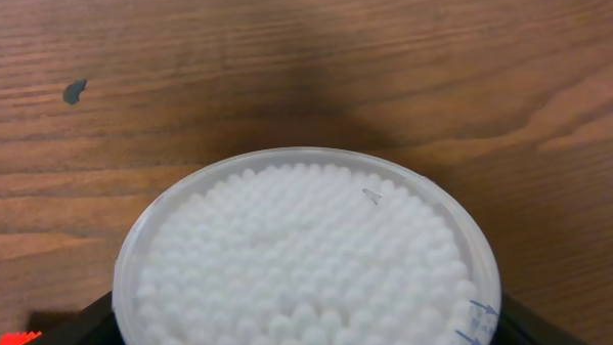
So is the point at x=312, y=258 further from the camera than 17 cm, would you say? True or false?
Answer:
False.
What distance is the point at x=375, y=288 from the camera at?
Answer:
About 6.9 cm from the camera.
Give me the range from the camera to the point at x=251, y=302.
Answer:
Estimated at 6.6 cm.
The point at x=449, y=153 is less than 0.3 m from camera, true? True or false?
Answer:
True.
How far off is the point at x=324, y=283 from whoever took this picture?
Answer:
That's 6.9 cm.
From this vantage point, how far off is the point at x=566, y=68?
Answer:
Estimated at 21.5 cm.
